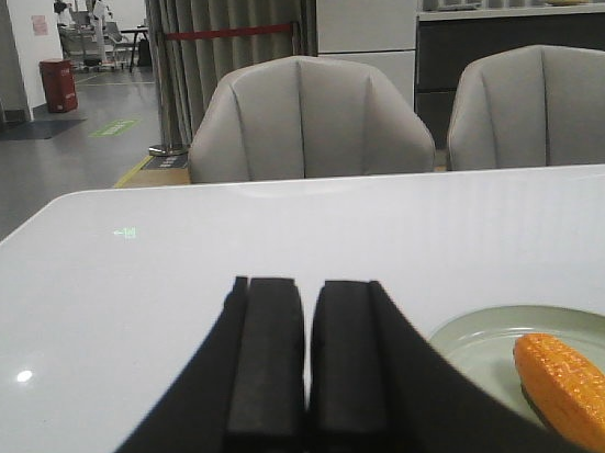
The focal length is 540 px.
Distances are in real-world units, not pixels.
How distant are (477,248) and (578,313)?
188 mm

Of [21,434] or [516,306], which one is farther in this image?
[516,306]

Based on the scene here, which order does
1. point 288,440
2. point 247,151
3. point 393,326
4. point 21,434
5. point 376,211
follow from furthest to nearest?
point 247,151 → point 376,211 → point 21,434 → point 393,326 → point 288,440

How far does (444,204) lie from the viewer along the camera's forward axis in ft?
2.441

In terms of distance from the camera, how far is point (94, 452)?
1.202 feet

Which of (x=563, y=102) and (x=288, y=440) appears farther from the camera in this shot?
(x=563, y=102)

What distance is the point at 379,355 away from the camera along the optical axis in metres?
0.094

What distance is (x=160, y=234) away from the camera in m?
0.698

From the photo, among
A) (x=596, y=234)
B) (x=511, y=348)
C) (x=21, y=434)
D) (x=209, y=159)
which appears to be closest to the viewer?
(x=21, y=434)

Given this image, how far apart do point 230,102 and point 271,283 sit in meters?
1.022

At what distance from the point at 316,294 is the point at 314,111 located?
2.235ft

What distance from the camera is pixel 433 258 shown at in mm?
596

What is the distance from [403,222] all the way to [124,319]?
1.179 feet

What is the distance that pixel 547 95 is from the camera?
1.155 m

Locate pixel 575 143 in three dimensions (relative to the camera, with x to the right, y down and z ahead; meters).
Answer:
(0.585, -0.179, 1.145)

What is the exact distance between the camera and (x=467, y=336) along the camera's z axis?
1.393 feet

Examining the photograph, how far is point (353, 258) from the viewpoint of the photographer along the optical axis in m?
0.607

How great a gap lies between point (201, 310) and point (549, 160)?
93.7 centimetres

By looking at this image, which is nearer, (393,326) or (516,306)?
(393,326)

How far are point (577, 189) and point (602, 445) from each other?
0.559m

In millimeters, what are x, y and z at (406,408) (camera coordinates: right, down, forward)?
(14, 24, 74)

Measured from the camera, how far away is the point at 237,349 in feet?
0.297

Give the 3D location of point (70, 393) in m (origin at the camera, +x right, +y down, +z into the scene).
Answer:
(-0.176, 0.126, 0.422)
